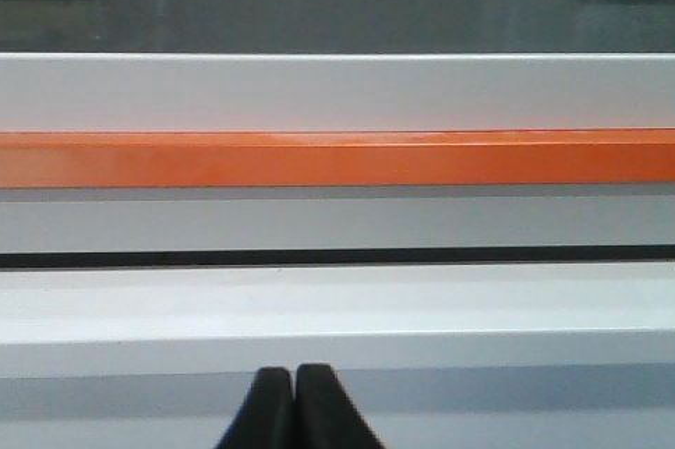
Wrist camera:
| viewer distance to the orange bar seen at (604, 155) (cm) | 32.9 |
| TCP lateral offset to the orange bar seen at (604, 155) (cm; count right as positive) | +15.1 |
